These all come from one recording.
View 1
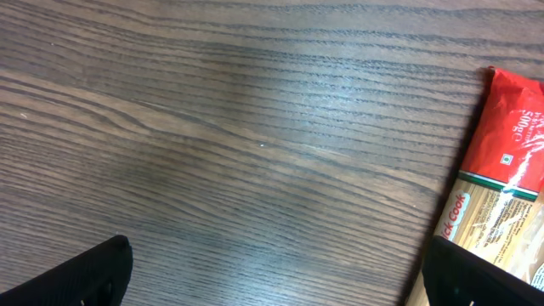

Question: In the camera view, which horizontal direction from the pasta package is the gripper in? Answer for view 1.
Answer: Left

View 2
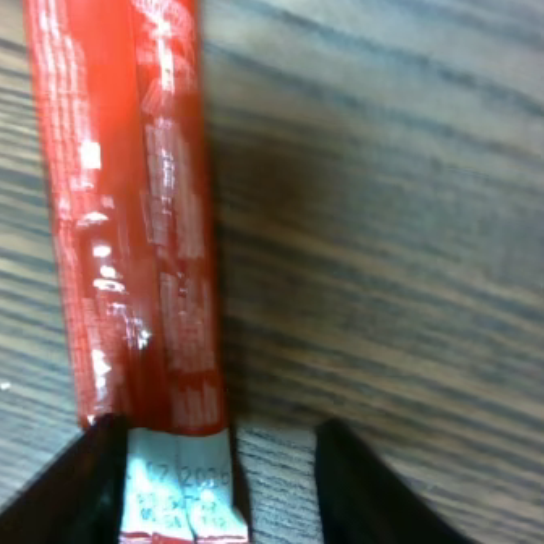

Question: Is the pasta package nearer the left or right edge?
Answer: Left

